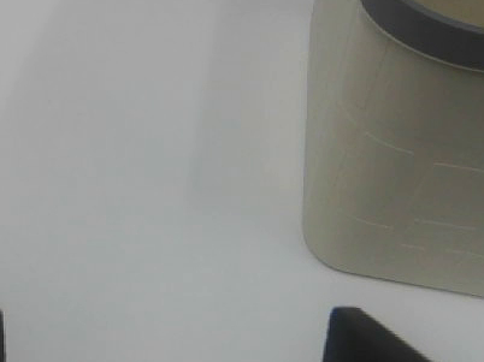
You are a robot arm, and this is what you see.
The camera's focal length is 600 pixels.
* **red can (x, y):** not in frame
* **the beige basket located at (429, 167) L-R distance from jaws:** right: 6 inches
